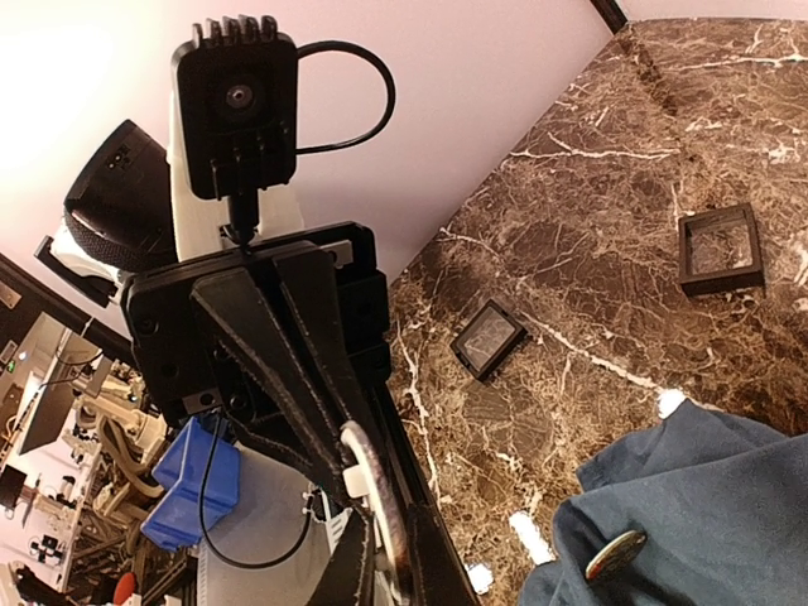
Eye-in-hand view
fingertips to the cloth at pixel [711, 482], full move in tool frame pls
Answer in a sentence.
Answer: Move the gripper 6.2 in to the right, 2.4 in down and 1.8 in forward.
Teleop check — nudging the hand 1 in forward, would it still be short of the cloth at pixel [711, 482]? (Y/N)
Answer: Y
